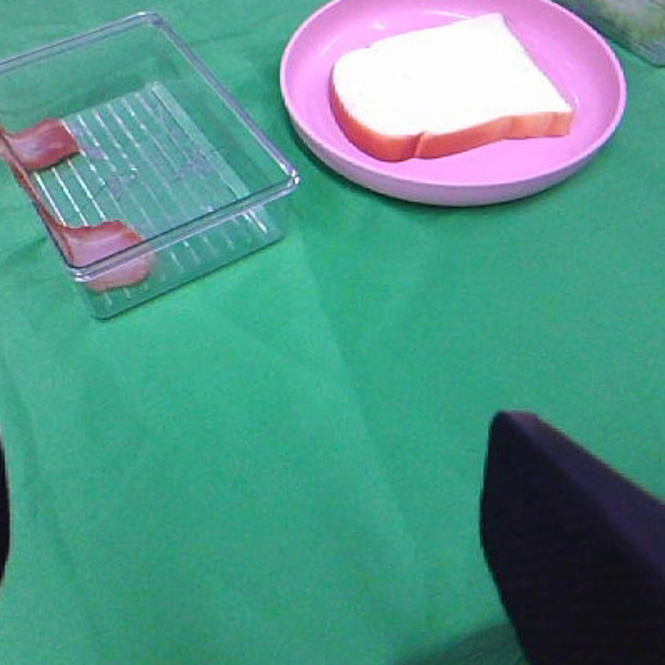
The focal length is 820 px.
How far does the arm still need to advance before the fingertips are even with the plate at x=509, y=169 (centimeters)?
roughly 38.0 cm

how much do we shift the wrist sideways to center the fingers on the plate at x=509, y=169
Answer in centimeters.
right 16.7 cm

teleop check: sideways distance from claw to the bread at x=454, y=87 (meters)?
right 0.139 m

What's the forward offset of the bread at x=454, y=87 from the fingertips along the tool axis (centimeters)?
roughly 41.6 cm

